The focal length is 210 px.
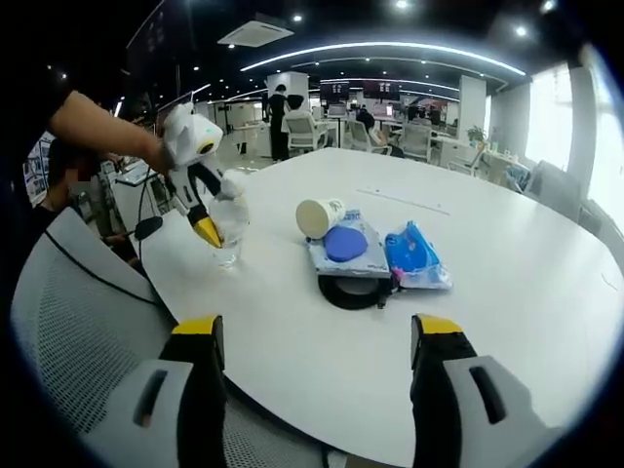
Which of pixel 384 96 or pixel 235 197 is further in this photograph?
pixel 384 96

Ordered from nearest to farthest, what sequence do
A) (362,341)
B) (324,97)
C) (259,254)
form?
(362,341), (259,254), (324,97)

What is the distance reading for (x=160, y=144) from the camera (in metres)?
0.22

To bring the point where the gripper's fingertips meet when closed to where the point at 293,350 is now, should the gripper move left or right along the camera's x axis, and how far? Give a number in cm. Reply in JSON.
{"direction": "left", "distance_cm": 3.7}

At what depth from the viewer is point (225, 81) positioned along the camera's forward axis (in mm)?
4402

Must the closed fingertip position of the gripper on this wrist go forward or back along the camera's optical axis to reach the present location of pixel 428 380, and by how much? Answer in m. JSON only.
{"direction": "back", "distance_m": 0.069}

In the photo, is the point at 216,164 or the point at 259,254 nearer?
the point at 216,164

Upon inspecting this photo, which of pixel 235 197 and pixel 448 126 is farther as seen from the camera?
pixel 448 126

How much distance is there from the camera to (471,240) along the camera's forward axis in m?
0.38

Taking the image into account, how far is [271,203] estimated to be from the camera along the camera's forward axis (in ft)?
1.81

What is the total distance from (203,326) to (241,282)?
0.749 ft

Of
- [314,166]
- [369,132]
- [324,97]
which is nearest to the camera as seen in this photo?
[314,166]

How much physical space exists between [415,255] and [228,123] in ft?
19.90

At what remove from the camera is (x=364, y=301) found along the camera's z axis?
10.35 inches

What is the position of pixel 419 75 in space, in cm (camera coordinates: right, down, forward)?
(283.3, -420.1, 391.5)

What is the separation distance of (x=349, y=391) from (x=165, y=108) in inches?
44.06

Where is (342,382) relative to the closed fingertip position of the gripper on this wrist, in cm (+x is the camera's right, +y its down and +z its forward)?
(1.7, 10.9, 4.6)

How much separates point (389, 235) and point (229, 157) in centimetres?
515.1

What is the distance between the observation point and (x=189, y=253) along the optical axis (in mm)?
364

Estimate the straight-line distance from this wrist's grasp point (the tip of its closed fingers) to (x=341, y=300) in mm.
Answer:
150

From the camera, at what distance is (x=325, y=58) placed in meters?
4.01

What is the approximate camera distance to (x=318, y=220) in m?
0.36

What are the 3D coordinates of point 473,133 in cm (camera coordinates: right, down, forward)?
(256.4, -156.7, 234.8)

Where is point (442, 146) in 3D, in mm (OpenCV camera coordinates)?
(1793, -1172, 2361)

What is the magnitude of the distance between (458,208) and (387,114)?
9.933 ft

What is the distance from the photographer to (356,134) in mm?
2445

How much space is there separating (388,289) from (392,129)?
11.372ft
